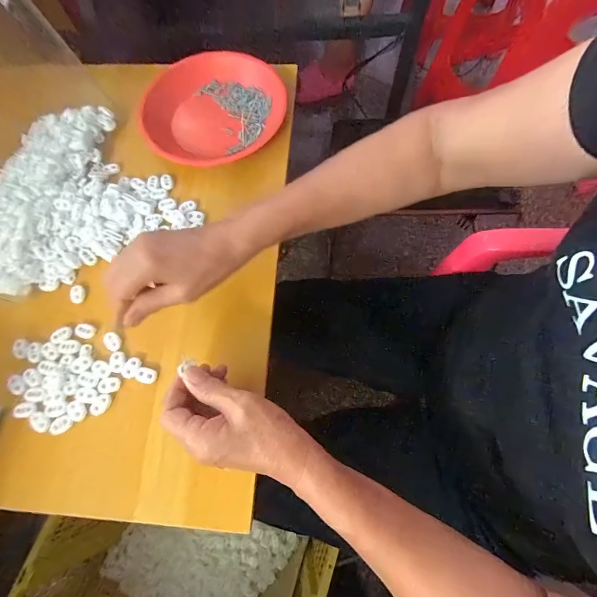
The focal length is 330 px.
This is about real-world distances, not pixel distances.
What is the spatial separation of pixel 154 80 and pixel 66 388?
1.418ft

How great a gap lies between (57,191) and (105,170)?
63 mm

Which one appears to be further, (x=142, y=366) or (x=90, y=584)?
(x=90, y=584)

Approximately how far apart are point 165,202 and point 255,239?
0.186 m

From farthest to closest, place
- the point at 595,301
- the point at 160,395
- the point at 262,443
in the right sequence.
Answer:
1. the point at 160,395
2. the point at 262,443
3. the point at 595,301

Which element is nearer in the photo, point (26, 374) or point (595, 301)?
point (595, 301)

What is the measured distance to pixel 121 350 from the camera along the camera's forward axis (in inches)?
14.21

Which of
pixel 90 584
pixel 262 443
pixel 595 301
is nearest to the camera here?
pixel 595 301

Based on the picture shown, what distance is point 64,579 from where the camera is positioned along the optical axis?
653 millimetres

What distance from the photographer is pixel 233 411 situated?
0.263 meters

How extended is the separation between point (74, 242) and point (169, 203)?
4.69 inches

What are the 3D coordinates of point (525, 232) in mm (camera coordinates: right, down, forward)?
(292, -84, 428)

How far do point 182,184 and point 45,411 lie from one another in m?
0.298

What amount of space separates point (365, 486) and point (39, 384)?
342mm

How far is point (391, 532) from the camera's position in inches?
9.81

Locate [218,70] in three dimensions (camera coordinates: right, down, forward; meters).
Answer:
(-0.116, -0.331, 0.483)

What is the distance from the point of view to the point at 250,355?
364 millimetres

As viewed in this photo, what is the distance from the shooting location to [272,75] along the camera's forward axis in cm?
45.6

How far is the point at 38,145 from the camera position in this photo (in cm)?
43.9

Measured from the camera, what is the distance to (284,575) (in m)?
0.669

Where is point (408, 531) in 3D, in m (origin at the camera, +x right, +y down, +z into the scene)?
(0.084, 0.177, 0.252)

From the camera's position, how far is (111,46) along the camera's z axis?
0.692m
